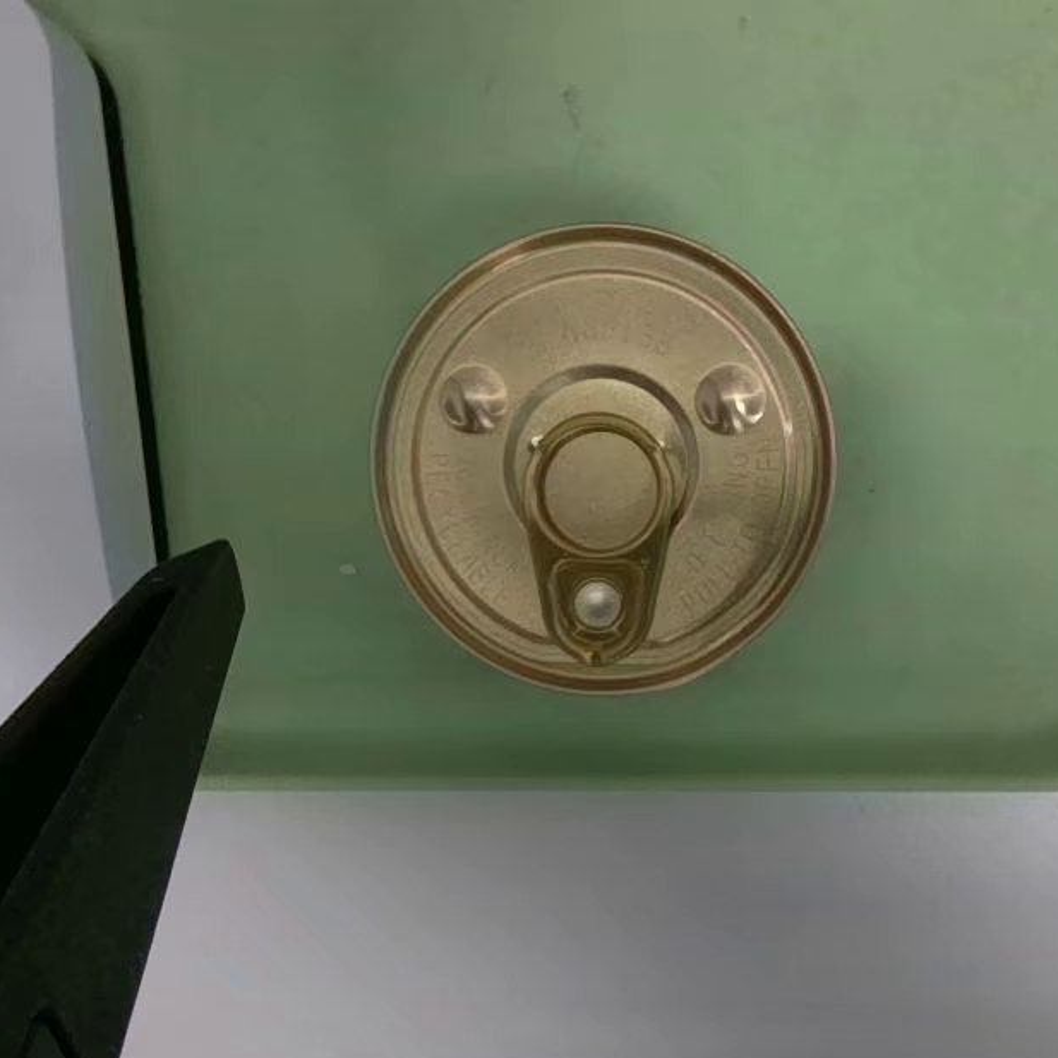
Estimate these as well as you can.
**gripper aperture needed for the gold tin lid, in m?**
0.07

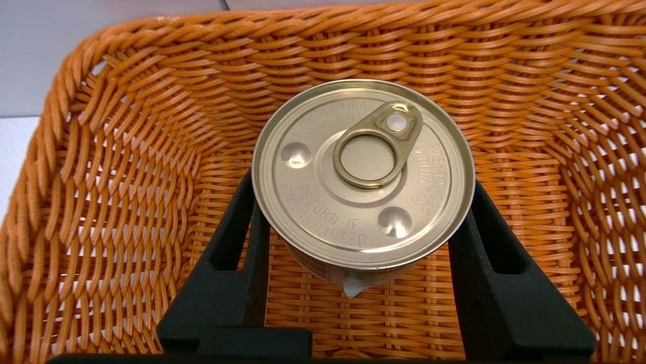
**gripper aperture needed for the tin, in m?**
0.07

